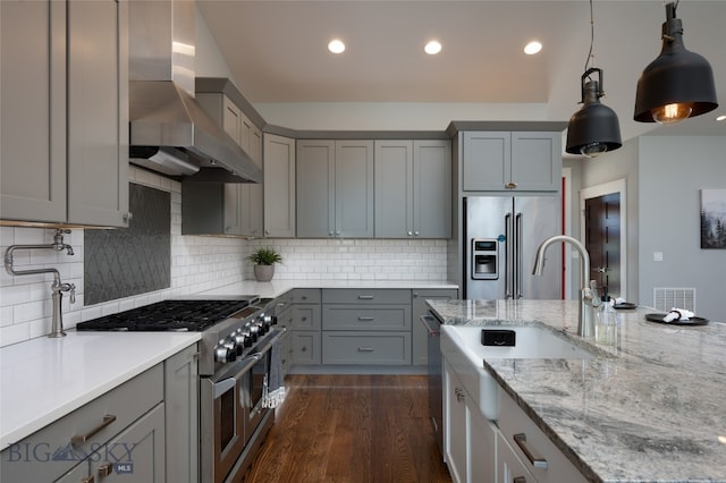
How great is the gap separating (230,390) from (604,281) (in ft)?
20.5

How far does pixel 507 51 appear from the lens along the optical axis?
12.5 ft

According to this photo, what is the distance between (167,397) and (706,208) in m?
6.93

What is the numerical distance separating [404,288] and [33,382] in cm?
312

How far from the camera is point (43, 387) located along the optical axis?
103 cm

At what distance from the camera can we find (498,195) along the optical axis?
3934 mm

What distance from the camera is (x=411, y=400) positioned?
10.7 feet

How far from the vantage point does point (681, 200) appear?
538cm

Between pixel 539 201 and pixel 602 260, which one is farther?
pixel 602 260

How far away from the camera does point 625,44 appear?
3787mm

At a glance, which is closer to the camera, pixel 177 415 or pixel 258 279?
pixel 177 415

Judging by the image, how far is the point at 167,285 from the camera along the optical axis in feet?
8.75

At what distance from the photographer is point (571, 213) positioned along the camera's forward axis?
6695 mm

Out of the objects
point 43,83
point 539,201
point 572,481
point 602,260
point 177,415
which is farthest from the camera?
point 602,260

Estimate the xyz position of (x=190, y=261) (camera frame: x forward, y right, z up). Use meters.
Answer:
(3.00, -1.37, -0.16)

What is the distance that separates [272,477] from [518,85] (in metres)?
4.37

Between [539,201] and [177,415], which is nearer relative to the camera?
[177,415]

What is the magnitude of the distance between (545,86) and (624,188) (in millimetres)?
2528

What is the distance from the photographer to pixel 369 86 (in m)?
4.25

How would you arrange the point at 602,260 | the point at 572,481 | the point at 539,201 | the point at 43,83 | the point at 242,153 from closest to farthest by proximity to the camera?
1. the point at 572,481
2. the point at 43,83
3. the point at 242,153
4. the point at 539,201
5. the point at 602,260

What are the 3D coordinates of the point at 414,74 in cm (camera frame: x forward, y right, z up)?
(405, 55, 179)

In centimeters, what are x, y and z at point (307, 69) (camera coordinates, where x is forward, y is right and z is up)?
(398, -58, 180)

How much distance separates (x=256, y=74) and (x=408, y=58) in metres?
1.61
